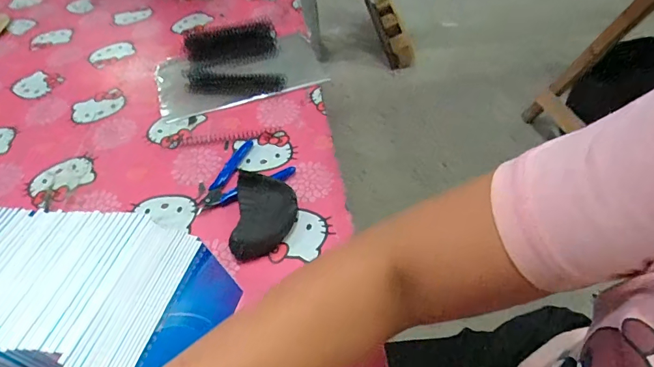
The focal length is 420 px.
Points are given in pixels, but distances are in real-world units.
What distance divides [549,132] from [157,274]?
2.13m

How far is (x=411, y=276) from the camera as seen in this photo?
0.27 metres

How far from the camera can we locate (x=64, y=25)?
851mm

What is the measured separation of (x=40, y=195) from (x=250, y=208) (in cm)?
28.0

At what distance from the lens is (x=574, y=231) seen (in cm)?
21.8

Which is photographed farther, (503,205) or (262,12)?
(262,12)

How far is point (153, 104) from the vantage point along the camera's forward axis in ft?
2.12

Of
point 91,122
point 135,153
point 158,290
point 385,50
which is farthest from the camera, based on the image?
point 385,50

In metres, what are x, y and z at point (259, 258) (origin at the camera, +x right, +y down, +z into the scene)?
(-0.071, 0.079, 0.448)

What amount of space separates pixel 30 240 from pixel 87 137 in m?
0.26

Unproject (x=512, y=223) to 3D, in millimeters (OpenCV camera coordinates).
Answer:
(105, 23, 239)

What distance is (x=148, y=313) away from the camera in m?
0.33

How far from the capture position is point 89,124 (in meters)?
0.63

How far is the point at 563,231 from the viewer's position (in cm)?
22.1

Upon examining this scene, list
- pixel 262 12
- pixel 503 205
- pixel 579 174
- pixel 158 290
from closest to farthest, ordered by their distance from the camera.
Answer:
pixel 579 174, pixel 503 205, pixel 158 290, pixel 262 12

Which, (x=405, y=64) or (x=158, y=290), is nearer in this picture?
(x=158, y=290)

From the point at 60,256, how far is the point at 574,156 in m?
0.40

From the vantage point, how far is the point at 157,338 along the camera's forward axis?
0.32 m

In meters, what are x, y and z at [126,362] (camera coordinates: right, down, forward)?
(-0.142, 0.127, 0.300)

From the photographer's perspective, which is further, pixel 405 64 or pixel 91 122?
pixel 405 64

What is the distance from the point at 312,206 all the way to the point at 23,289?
0.920 ft

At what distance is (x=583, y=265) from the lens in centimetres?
22.0

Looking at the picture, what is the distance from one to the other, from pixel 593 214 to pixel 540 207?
25mm
